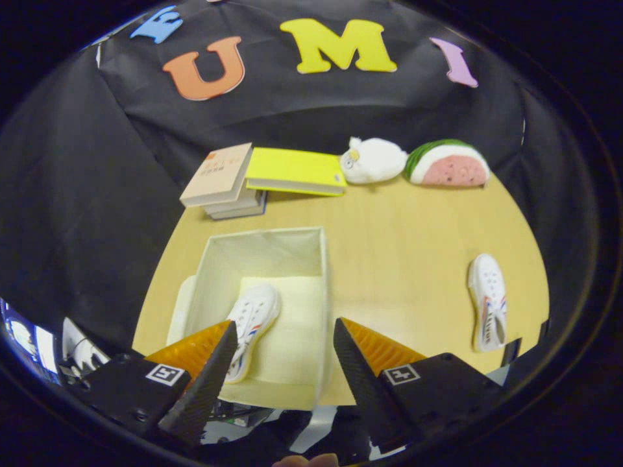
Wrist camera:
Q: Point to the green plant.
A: no green plant in this image
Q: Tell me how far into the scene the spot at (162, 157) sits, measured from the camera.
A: 28.1 in
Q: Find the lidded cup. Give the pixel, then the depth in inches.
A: not in frame
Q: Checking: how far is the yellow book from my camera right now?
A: 20.5 in
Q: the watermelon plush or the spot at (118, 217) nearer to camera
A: the watermelon plush
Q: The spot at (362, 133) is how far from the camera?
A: 25.7 in
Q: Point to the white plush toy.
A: (372, 159)
